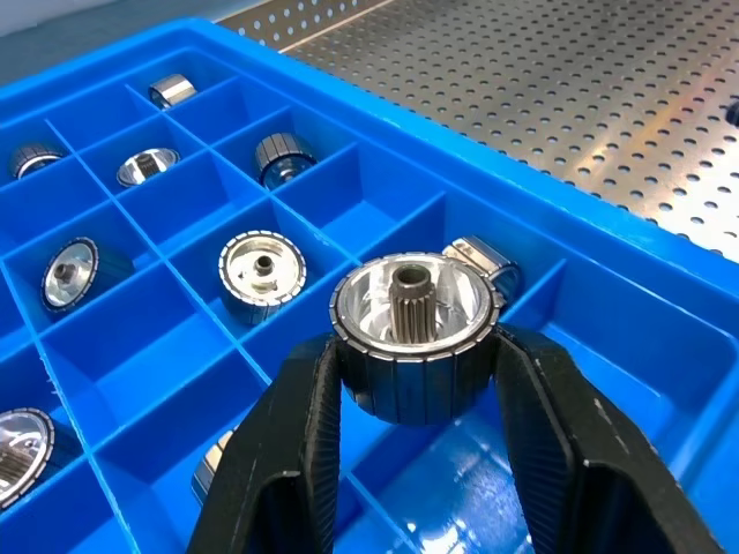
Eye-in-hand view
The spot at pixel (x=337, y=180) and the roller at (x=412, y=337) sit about 13 cm from each other.
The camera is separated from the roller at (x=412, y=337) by 9 cm.
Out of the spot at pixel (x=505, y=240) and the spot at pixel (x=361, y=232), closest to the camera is the spot at pixel (x=505, y=240).
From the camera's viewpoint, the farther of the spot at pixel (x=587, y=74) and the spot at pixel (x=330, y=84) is the spot at pixel (x=587, y=74).
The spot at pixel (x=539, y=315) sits 15 cm from the camera.
